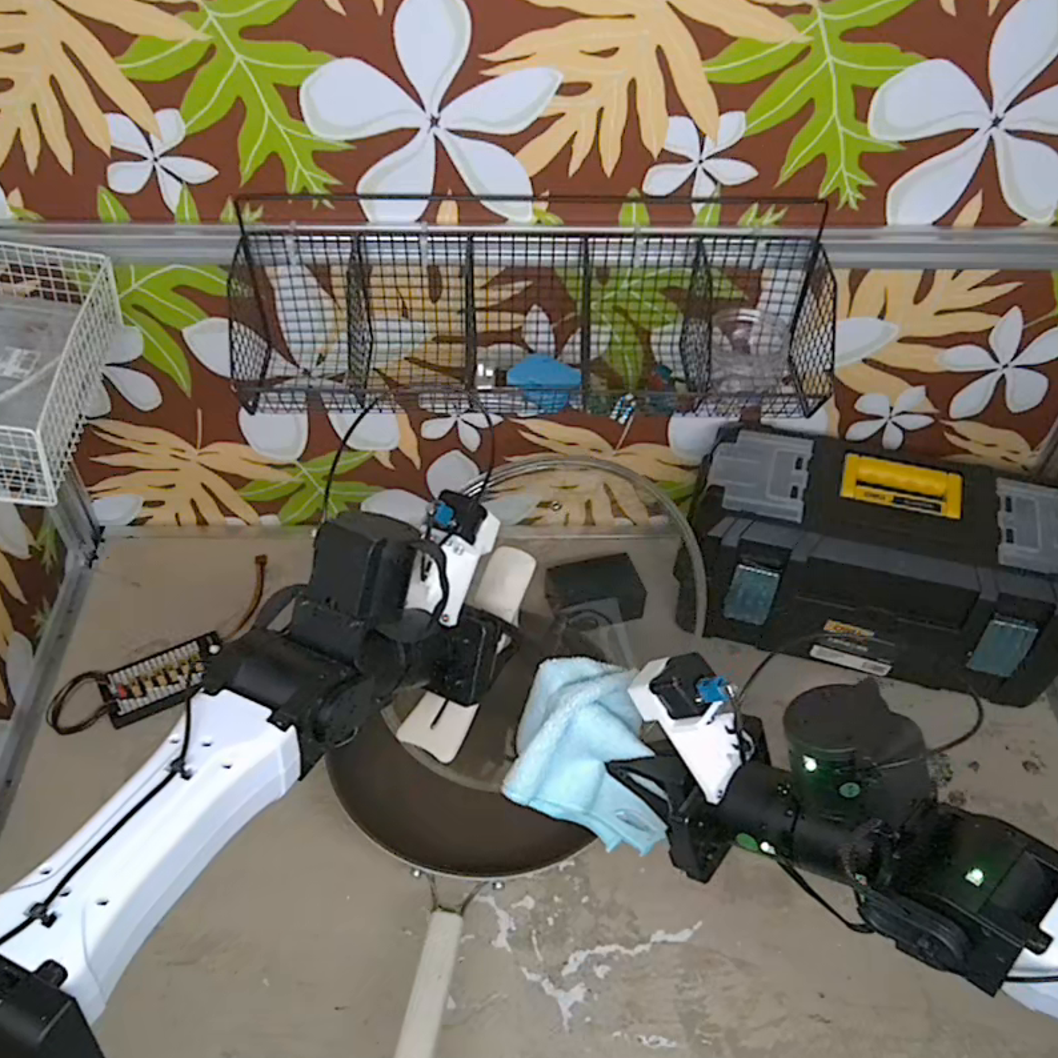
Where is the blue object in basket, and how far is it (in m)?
(548, 383), 0.966 m
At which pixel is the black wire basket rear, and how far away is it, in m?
(594, 307), 0.996 m
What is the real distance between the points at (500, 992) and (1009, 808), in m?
0.55
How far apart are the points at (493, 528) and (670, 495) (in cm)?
52.5
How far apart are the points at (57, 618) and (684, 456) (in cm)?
79.6
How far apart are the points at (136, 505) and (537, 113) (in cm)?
69.5
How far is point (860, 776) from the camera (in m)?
0.53
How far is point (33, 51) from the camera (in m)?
0.83
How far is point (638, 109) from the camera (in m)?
0.87
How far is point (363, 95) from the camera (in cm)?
85.7
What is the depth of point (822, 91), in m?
0.86
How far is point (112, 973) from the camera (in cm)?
46.2
